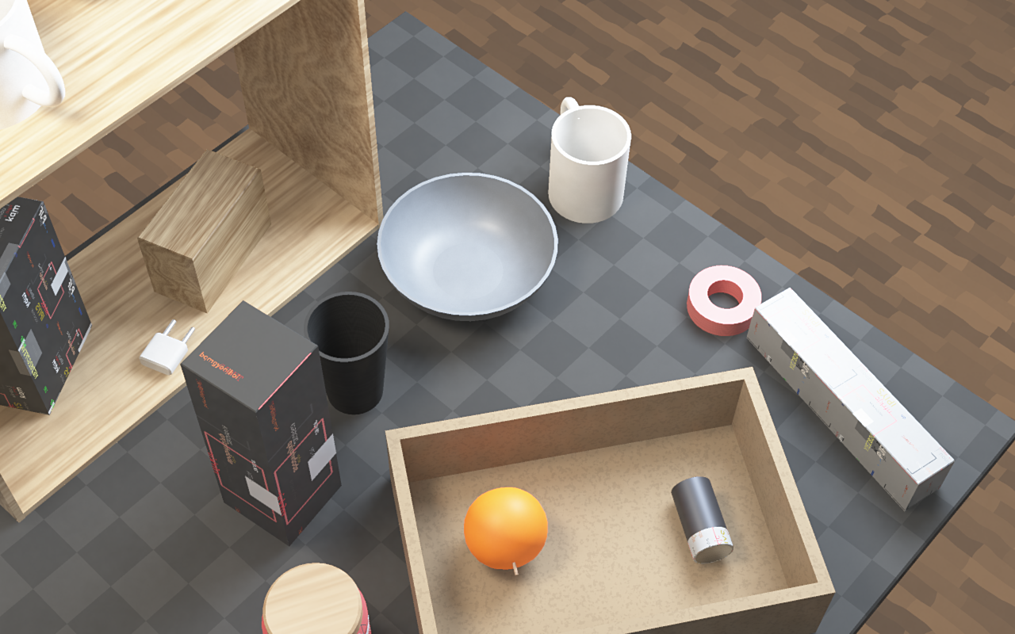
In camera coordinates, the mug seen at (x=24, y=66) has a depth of 3.1ft.
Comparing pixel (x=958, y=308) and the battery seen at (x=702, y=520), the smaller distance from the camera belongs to the battery seen at (x=702, y=520).
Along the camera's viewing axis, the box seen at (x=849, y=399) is 3.8ft out.
